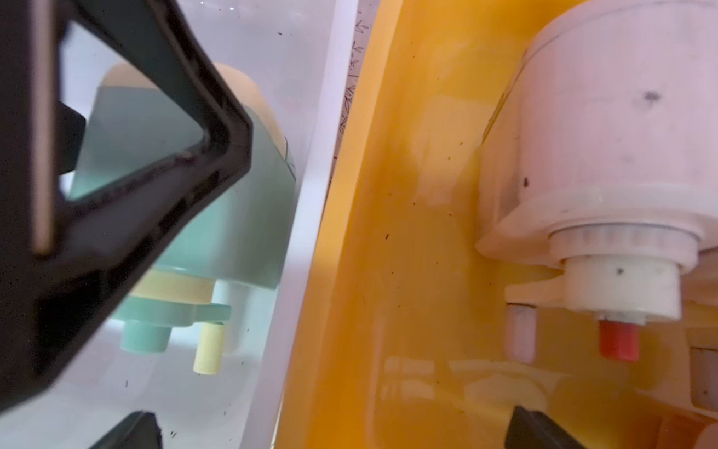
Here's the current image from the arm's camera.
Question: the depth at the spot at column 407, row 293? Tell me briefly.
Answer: The spot at column 407, row 293 has a depth from the camera of 17.0 centimeters.

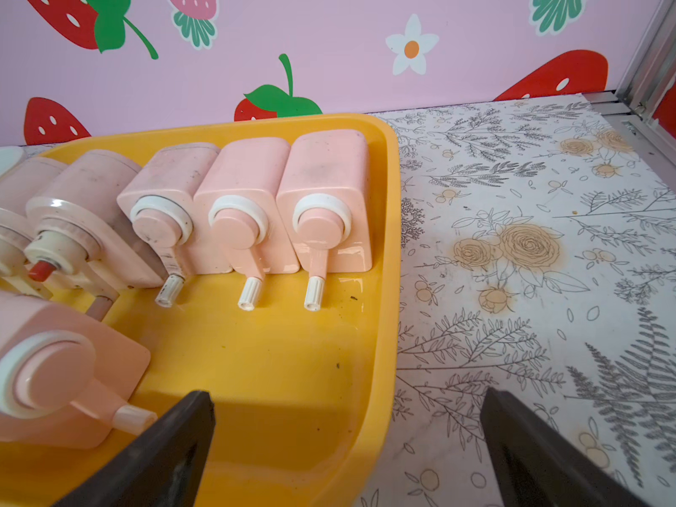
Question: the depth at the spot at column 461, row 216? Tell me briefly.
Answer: The spot at column 461, row 216 has a depth from the camera of 23.7 centimeters.

